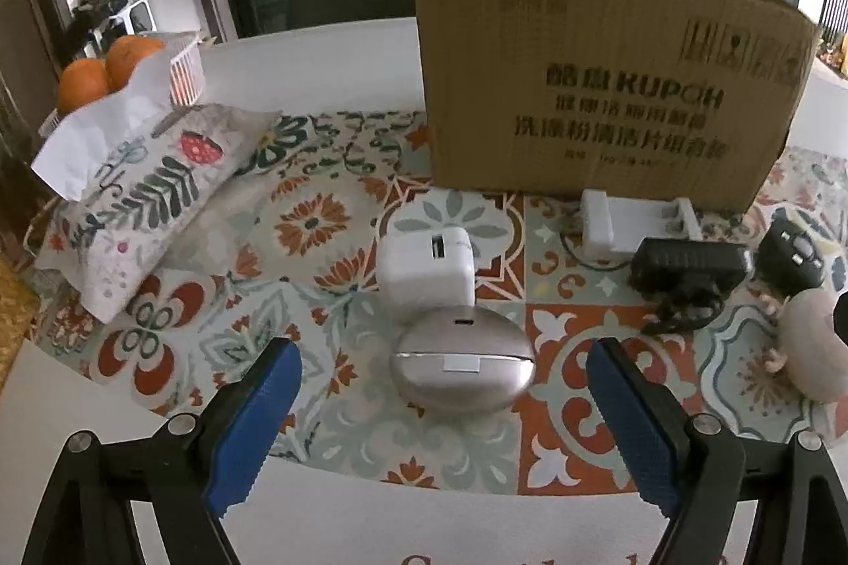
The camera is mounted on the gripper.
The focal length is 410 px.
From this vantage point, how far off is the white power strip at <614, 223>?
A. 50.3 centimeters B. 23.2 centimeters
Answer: B
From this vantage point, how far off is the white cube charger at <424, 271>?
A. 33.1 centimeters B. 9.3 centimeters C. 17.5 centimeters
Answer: C
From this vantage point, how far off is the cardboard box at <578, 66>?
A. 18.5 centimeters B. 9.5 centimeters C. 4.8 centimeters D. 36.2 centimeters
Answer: A
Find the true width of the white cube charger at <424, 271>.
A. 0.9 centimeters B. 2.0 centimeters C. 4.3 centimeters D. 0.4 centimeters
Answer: C
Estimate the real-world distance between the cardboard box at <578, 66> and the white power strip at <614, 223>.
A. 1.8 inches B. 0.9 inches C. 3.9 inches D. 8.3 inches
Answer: C
